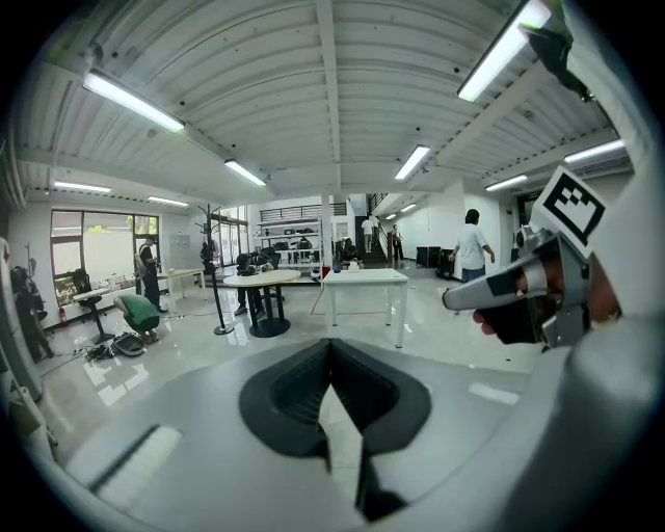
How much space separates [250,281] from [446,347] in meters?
2.153

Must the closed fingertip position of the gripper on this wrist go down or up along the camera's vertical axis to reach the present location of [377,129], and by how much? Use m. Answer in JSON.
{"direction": "up", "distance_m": 2.105}

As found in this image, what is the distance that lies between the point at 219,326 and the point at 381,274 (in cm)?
222.8

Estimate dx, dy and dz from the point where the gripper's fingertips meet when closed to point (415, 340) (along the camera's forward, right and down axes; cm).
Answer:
(139.0, 91.5, 74.6)

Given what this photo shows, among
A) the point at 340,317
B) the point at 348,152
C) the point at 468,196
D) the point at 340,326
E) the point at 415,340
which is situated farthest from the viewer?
the point at 468,196

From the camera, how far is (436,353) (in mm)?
1220

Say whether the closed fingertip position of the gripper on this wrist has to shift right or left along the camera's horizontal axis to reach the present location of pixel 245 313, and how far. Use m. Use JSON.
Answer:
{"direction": "left", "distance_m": 1.430}

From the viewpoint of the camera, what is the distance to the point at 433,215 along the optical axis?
449.5 cm

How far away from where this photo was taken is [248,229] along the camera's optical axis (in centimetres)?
510.2

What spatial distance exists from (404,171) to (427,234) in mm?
3269

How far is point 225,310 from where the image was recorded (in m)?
2.507

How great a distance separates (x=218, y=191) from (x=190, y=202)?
1.003 m

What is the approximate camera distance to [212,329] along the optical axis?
70.27 inches

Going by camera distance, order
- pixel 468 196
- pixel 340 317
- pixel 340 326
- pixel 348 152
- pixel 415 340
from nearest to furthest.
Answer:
pixel 415 340 < pixel 340 326 < pixel 340 317 < pixel 348 152 < pixel 468 196

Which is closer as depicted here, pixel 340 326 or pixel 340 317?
pixel 340 326

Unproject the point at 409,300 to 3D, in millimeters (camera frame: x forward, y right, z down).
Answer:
(2656, 1452, 616)

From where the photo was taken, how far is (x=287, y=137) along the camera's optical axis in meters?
1.957

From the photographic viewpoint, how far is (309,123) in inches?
66.43

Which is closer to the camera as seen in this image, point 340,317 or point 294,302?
point 340,317

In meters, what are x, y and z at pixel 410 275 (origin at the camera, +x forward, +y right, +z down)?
(4.438, 2.436, 0.262)

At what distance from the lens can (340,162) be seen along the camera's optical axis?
252.5 cm

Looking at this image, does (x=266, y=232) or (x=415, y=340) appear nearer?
(x=415, y=340)

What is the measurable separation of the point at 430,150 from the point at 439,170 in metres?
1.057

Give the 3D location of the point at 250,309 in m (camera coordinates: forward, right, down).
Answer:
(1.887, -1.039, 0.549)

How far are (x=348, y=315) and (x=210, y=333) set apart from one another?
6.439 ft

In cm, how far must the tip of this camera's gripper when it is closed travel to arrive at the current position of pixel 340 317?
222.2

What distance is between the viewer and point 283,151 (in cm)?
231.0
